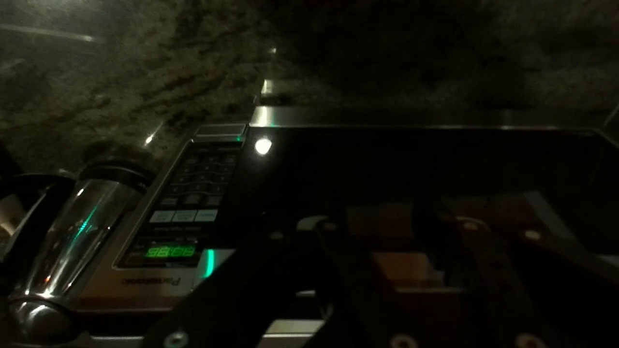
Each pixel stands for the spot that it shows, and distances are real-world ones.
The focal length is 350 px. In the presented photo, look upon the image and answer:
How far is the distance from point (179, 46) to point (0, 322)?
0.39 m

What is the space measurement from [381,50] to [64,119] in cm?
45.3

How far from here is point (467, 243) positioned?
116 millimetres

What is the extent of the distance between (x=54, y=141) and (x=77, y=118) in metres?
0.06

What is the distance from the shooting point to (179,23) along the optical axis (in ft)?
1.41

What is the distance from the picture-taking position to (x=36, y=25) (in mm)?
433

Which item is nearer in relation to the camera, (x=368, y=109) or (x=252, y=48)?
(x=252, y=48)

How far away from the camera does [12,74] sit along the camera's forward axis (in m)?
0.47

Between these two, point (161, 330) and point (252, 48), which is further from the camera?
point (252, 48)

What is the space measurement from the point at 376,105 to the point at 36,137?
19.67 inches

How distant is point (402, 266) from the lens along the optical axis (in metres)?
0.25

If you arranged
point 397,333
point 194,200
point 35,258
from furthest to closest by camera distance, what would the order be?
point 35,258
point 194,200
point 397,333

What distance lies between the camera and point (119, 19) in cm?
42.7

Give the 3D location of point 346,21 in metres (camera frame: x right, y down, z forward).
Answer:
(0.041, -0.184, 0.425)

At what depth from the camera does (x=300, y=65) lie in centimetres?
45.6

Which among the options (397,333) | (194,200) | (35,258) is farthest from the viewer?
(35,258)

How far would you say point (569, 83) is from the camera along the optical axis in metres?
0.46

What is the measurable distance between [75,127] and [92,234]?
6.38 inches

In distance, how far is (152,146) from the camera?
20.93 inches

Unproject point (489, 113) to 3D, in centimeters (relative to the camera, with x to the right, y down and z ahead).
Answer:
(22.5, -7.9, 45.1)

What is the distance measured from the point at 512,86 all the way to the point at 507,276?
45.5cm

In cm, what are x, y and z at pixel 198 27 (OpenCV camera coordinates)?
(-13.8, -18.0, 43.1)

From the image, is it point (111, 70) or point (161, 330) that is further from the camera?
point (111, 70)
